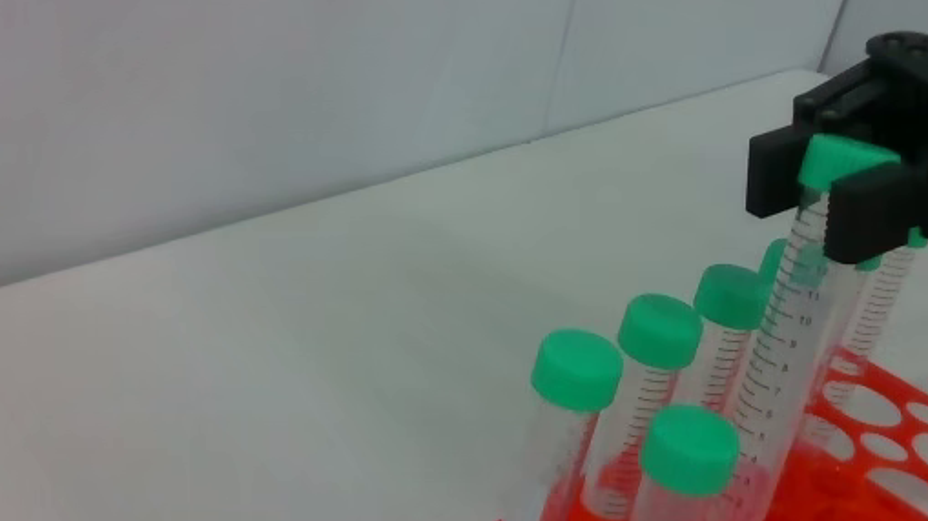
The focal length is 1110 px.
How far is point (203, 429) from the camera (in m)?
0.388
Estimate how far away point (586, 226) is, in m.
0.595
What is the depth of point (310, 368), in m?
0.431
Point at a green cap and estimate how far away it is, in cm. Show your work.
Position in the image: (693, 447)
Opposite edges: (647, 435), (733, 465)
Apparent span = sqrt((733 - 647)**2 + (465 - 435)**2) = 91 px
Real span ~ 1.9 cm
Depth = focal length * real span / apparent span = 1110 * 1.9 / 91 = 23.2 cm
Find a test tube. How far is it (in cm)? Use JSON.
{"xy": [577, 374], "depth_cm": 25.4}
